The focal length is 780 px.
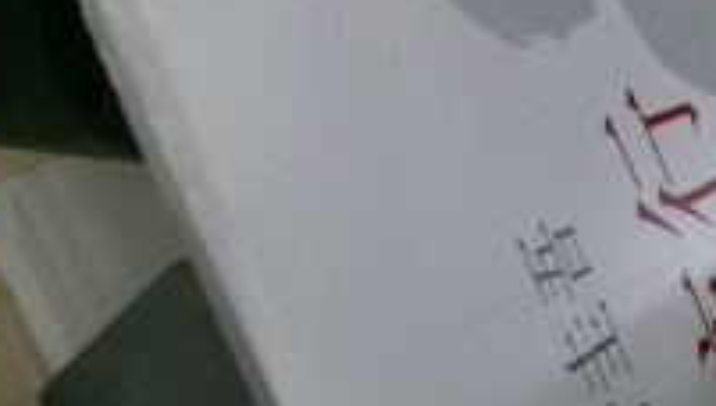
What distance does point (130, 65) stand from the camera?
66 millimetres

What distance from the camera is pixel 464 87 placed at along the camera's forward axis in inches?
3.23

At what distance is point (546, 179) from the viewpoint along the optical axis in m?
0.084

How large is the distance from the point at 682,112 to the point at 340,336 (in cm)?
5.9

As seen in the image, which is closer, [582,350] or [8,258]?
[582,350]

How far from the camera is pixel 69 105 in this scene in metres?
0.075

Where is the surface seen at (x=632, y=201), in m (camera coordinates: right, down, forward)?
(0.033, 0.000, 0.089)

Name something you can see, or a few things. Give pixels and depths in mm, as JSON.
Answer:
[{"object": "white cover", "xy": [436, 169], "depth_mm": 78}]

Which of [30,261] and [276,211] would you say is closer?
[276,211]

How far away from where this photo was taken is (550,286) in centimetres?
8.0

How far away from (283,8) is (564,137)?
1.36 inches

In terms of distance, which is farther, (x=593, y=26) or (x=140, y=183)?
(x=140, y=183)

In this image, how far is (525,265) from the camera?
0.080m

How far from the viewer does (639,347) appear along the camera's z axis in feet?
0.275

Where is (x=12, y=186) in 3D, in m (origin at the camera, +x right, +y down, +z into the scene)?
(-0.055, -0.002, 0.136)

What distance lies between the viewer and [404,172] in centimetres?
7.6

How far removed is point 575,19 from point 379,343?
0.160ft

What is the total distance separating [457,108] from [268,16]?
0.069ft
